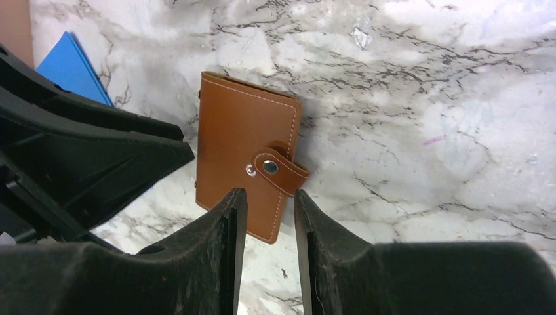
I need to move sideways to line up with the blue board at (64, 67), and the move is 20.3 centimetres to the left.
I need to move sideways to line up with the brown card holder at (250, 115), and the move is 1.3 centimetres to the left.
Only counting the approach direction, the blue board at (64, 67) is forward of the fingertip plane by 16.2 centimetres.
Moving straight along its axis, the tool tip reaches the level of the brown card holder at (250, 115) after 5.4 centimetres.
